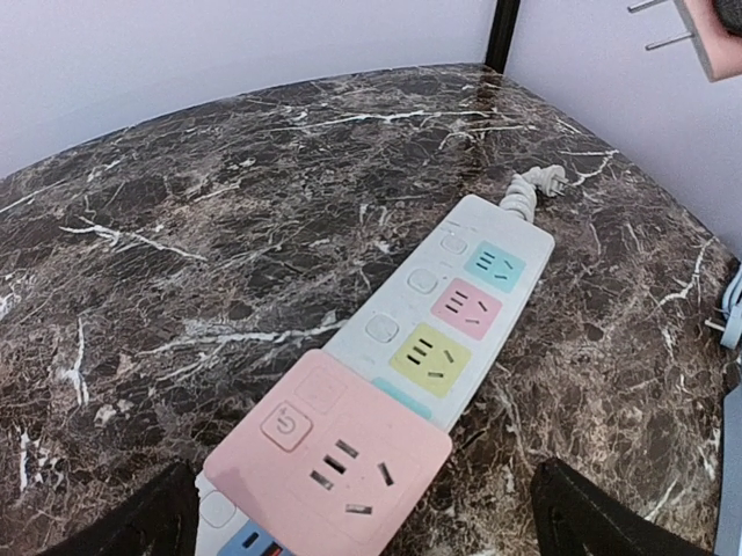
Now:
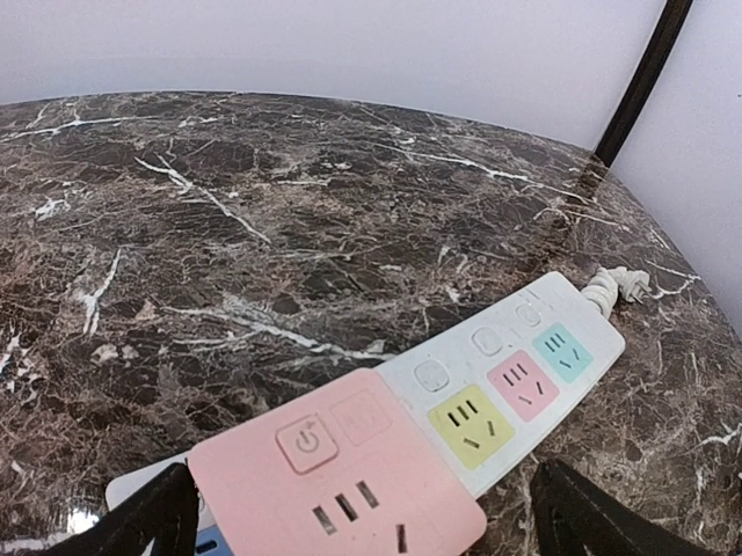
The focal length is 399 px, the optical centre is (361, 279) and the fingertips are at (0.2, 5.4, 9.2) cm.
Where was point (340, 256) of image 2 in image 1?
[271, 249]
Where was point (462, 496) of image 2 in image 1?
[423, 425]
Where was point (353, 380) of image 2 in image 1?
[305, 363]
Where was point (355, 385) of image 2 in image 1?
[308, 366]
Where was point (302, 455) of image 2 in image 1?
[285, 437]
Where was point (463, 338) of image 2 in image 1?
[400, 286]
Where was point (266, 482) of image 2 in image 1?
[267, 467]
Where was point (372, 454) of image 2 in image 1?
[340, 416]
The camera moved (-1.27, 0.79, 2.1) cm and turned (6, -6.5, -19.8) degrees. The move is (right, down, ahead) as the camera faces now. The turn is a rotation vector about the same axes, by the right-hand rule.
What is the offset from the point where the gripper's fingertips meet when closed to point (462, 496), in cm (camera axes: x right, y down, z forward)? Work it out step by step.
Same point in image 1: (423, 425)
Lens distortion: too large to triangulate
Depth by eye ≈ 9.1 cm
Right of the camera ≈ 2.6 cm
Down from the camera ≈ 5.7 cm
Offset = (right, down, depth) - fingertips = (2.6, 5.7, 9.1) - (0.2, 5.4, 9.2) = (2.4, 0.3, -0.1) cm
Between the fingers? maybe
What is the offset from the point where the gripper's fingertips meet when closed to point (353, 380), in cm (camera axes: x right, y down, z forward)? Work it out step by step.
Same point in image 1: (305, 363)
Lens distortion: small
Without the rotation = (305, 363) rotated by (-6, 6.5, 19.8) degrees = (316, 389)
Parallax in x = 316 - 353 = -37 px
Pixels from centre = 316 - 361 = -45 px
Depth = (focal length * move right - pixels from centre * move ahead) / parallax = (399 * (-1.27) - (-45) * 2.1) / (-37) = (-506.73 - (-94.5)) / (-37) = -412.23 / (-37) = 11.1 cm
Right of the camera = (x - centre x) * depth / focal length = (353 - 361) * 11.1 / 399 = -0.2 cm
Down from the camera = (y - centre y) * depth / focal length = (380 - 279) * 11.1 / 399 = 2.8 cm
Offset = (right, down, depth) - fingertips = (-0.2, 2.8, 11.1) - (0.2, 5.4, 9.2) = (-0.4, -2.6, 1.9) cm
Between the fingers? no
